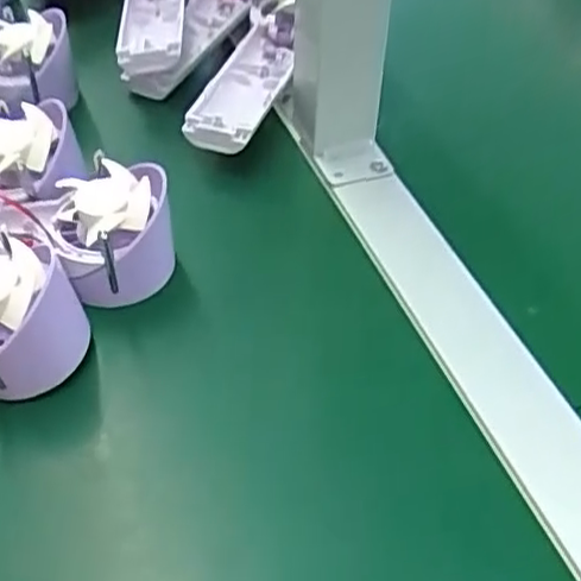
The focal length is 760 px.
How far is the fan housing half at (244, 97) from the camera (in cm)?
47.8
